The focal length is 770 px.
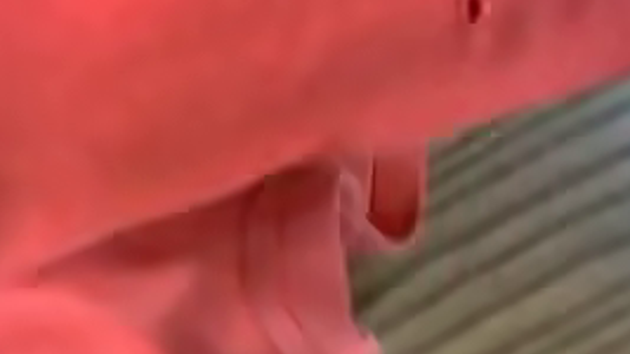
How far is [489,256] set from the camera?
0.491ft

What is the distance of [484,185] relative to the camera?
0.14 m

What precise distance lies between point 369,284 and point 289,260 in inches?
0.66

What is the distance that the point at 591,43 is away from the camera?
138 millimetres

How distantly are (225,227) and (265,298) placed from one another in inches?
0.63

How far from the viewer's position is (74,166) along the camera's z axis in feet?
0.45

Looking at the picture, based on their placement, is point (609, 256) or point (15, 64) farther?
point (609, 256)

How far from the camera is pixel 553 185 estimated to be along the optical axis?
0.479ft

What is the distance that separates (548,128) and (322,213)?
4.3cm

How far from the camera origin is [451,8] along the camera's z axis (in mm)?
134

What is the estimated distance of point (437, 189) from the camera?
0.472 feet

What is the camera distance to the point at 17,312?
14.4 centimetres

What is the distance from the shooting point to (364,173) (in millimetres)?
142

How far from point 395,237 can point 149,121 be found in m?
0.05

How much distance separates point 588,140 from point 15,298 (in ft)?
0.37

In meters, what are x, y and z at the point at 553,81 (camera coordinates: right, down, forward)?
(0.041, -0.016, 0.139)

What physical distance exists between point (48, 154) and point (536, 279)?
0.10m

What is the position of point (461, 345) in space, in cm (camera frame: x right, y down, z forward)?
(3.0, 3.5, 15.6)

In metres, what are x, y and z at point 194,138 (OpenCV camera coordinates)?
(-0.022, -0.007, 0.138)
